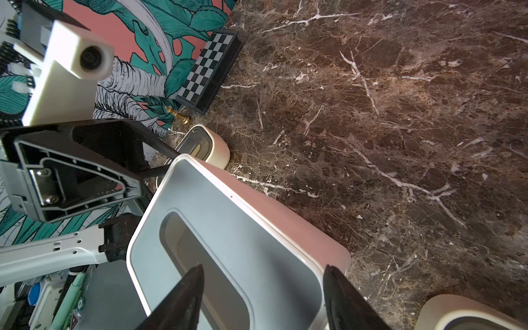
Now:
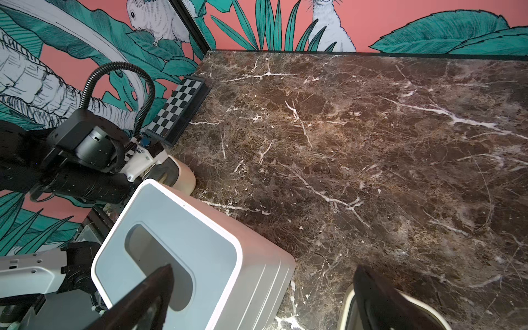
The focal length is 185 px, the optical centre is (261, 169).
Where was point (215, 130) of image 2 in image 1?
[249, 94]
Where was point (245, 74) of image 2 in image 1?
[286, 21]
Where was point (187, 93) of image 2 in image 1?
[218, 51]
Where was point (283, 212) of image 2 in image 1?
[335, 196]
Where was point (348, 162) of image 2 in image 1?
[433, 135]
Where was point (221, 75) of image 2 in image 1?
[256, 25]
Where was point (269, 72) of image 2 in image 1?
[318, 14]
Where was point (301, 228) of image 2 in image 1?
[359, 217]
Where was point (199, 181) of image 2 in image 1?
[233, 153]
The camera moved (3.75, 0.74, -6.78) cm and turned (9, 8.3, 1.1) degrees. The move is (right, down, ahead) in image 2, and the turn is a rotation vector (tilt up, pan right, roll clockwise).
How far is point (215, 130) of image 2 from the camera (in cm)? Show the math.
Same point in image 1: (249, 94)
Lens distortion: small
With the camera's turn undone = (249, 94) rotated by (-9, -8.3, -1.1) degrees = (222, 125)
Disparity in x = 222 - 215 = 7 px, too small to triangulate
Depth by eye: about 58.2 cm
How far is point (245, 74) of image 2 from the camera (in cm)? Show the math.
Same point in image 1: (286, 21)
Lens distortion: small, but non-square pixels can throw off triangulation
Depth by eye: about 63.5 cm
